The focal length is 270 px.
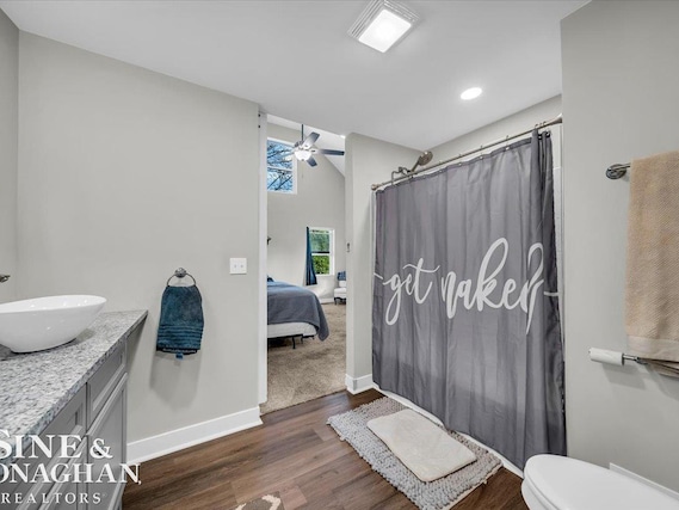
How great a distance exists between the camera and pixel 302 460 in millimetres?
1683

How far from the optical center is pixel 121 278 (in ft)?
5.34

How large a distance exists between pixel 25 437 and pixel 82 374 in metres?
0.30

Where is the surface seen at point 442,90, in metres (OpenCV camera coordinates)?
(0.72, -1.17, 1.95)

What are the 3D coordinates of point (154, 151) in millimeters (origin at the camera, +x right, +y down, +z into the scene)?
(-1192, -668, 1726)

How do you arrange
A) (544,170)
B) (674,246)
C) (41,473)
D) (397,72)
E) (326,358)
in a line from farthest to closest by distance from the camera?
(326,358)
(397,72)
(544,170)
(674,246)
(41,473)

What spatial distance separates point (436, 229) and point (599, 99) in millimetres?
1050

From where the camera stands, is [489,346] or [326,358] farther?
[326,358]

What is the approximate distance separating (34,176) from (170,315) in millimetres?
1030

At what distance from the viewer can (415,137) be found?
2696 millimetres

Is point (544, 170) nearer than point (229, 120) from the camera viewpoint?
Yes

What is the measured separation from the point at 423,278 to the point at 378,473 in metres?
1.29

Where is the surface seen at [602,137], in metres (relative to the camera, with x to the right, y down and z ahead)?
(1.18, -0.53, 1.25)

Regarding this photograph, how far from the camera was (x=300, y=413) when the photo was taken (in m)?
2.17

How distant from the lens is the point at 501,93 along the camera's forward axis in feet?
6.54

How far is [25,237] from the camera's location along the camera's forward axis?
1.42 m

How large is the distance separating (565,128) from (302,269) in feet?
19.9

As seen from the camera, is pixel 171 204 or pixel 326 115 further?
pixel 326 115

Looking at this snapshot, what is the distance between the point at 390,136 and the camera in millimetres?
2665

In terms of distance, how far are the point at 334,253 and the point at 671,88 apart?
6728 mm

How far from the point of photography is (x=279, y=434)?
6.31 ft

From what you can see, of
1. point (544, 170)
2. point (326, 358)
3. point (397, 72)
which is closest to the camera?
point (544, 170)

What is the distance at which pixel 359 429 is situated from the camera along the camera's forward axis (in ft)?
6.41
